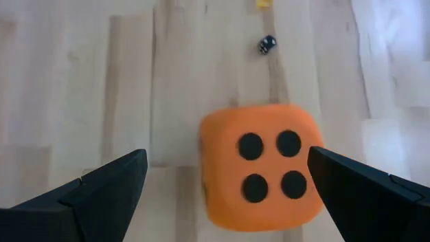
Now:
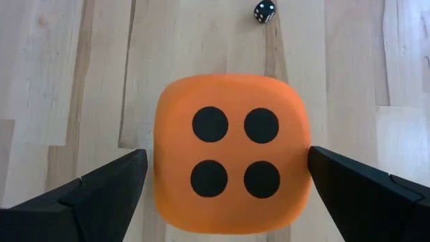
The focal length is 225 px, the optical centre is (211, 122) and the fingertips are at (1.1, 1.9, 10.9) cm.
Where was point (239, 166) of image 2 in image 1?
[275, 176]
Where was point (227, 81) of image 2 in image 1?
[258, 111]
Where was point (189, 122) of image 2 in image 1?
[235, 145]
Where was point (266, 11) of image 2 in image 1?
[269, 45]
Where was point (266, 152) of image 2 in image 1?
[295, 163]
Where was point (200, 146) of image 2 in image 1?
[245, 163]
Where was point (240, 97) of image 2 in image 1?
[270, 123]
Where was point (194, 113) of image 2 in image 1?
[237, 138]
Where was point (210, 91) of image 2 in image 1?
[247, 120]
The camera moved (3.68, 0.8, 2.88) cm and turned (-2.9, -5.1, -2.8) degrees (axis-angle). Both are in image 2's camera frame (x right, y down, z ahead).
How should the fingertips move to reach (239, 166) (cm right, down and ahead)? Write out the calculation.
In image 1: (275, 176)
Lens distortion: small
Corrected for the turn = (275, 176) rotated by (2.9, 5.1, 2.8) degrees = (294, 169)
Shift in x = 294 - 239 = 55 px
Pixels from centre = 294 - 211 = 83 px
Depth = (focal length * move right - pixels from centre * move ahead) / shift = (225 * 3.68 - 83 * 2.88) / 55 = (828 - 239.04) / 55 = 588.96 / 55 = 10.7 cm
Right of the camera = (x - centre x) * depth / focal length = (239 - 211) * 10.7 / 225 = 1.3 cm
Down from the camera = (y - centre y) * depth / focal length = (166 - 122) * 10.7 / 225 = 2.1 cm
Offset = (right, down, depth) - fingertips = (1.3, 2.1, 10.7) - (1.1, 1.9, 10.9) = (0.2, 0.2, -0.2) cm
Is that point where the fingertips would close? yes
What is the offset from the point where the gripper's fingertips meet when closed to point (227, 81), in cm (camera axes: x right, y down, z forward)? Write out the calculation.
In image 1: (258, 111)
Lens distortion: small
Corrected for the turn = (258, 111) rotated by (2.9, 5.1, 2.8) degrees = (280, 102)
Shift in x = 280 - 227 = 53 px
Pixels from centre = 280 - 211 = 69 px
Depth = (focal length * move right - pixels from centre * move ahead) / shift = (225 * 3.68 - 69 * 2.88) / 53 = (828 - 198.72) / 53 = 629.28 / 53 = 11.9 cm
Right of the camera = (x - centre x) * depth / focal length = (227 - 211) * 11.9 / 225 = 0.8 cm
Down from the camera = (y - centre y) * depth / focal length = (81 - 122) * 11.9 / 225 = -2.2 cm
Offset = (right, down, depth) - fingertips = (0.8, -2.2, 11.9) - (1.1, 1.9, 10.9) = (-0.3, -4.1, 1.0) cm
Is that point where the fingertips would close? no
